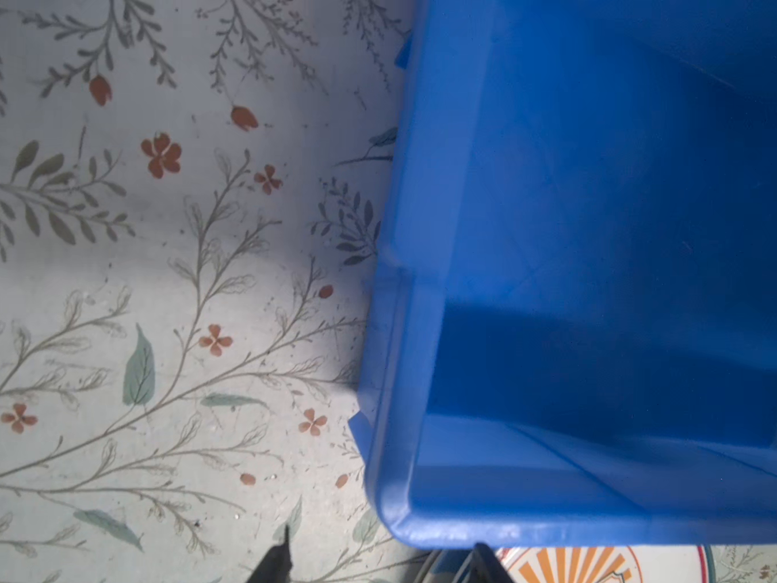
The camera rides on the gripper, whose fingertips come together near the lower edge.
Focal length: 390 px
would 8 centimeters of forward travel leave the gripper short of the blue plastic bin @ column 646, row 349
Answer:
yep
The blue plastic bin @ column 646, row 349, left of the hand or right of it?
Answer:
right
